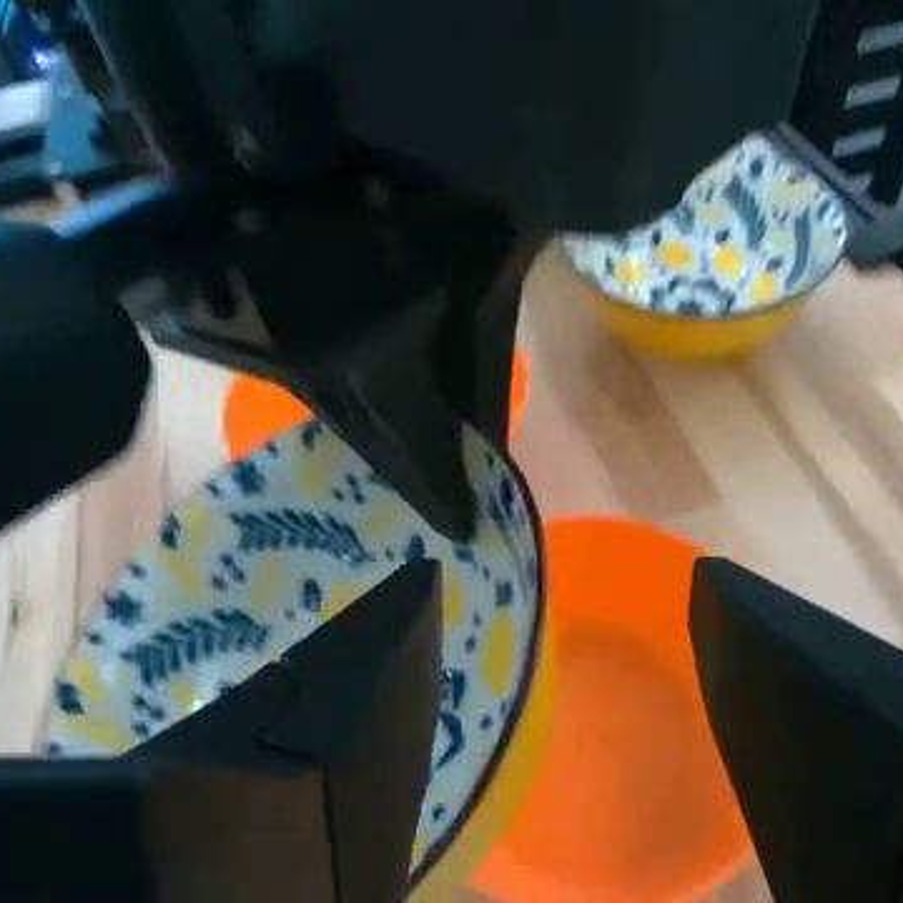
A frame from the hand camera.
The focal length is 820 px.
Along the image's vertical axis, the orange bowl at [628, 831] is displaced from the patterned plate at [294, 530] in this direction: down.
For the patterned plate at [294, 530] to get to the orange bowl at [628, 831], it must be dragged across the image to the right.
